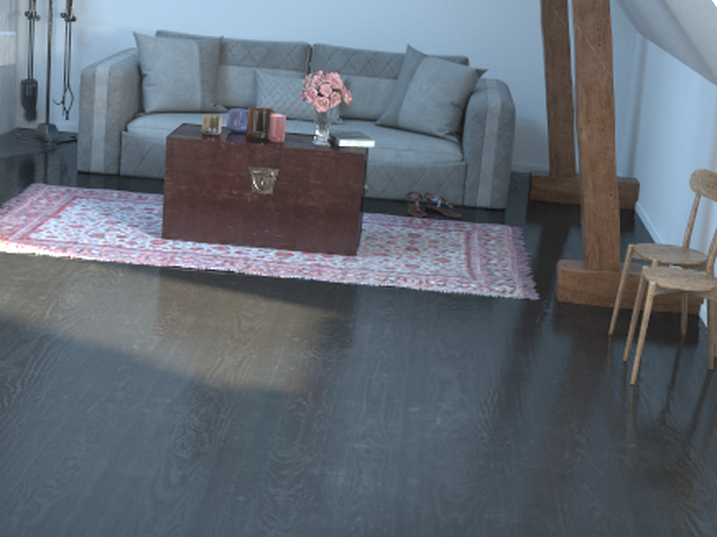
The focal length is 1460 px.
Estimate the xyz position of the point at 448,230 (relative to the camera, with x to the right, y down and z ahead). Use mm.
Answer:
(460, -195, 7475)

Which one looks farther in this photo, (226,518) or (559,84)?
(559,84)

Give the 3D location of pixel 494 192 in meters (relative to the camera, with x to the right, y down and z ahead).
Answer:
(0.75, -0.42, 8.07)

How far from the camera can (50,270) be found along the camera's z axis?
20.2 feet

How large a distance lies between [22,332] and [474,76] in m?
3.79

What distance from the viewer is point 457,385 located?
16.8 ft

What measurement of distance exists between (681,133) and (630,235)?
76 cm

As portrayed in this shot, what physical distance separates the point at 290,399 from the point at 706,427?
139 cm

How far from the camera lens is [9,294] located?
5.75 metres

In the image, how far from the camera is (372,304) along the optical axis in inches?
238

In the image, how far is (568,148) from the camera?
27.5ft

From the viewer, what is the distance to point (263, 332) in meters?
5.54

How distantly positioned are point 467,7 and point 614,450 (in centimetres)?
501

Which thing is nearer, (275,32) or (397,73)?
(397,73)

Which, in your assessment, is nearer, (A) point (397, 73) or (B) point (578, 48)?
(B) point (578, 48)

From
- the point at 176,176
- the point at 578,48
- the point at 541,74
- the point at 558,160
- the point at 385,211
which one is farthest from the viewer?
the point at 541,74

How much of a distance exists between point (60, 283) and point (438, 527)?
2567 millimetres

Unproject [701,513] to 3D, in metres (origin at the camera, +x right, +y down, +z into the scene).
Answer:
(0.98, 0.70, 4.19)

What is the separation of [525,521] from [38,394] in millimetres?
1652

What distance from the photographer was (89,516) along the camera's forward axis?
3843mm

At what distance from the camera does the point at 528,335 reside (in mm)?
5775

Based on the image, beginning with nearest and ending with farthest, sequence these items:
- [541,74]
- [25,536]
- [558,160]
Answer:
[25,536], [558,160], [541,74]

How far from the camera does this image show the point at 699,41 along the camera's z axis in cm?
580
